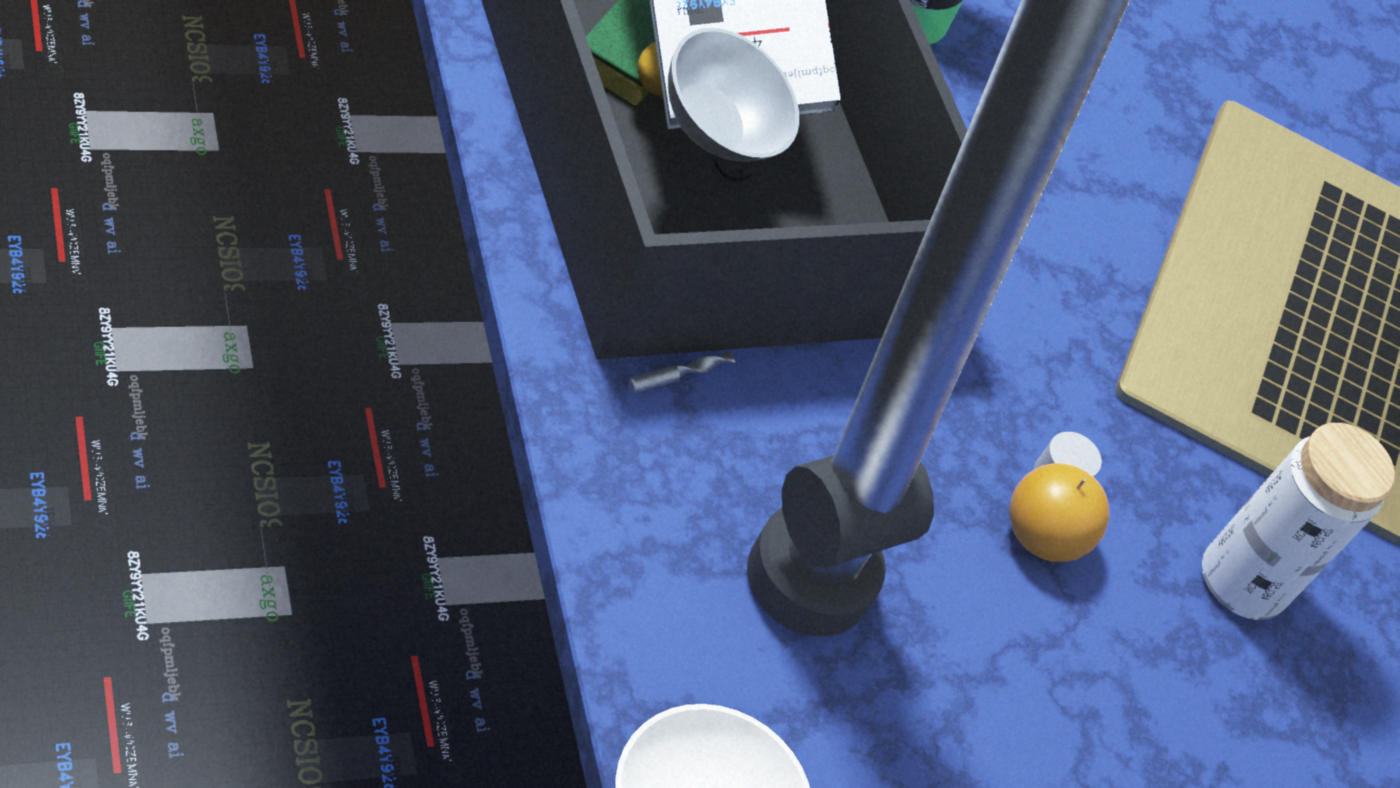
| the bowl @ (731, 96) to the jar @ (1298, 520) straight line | 1.5 ft. |
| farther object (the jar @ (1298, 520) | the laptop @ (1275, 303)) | The laptop. |
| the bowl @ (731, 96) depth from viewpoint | 5.2 ft. |
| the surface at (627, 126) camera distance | 5.4 ft. |
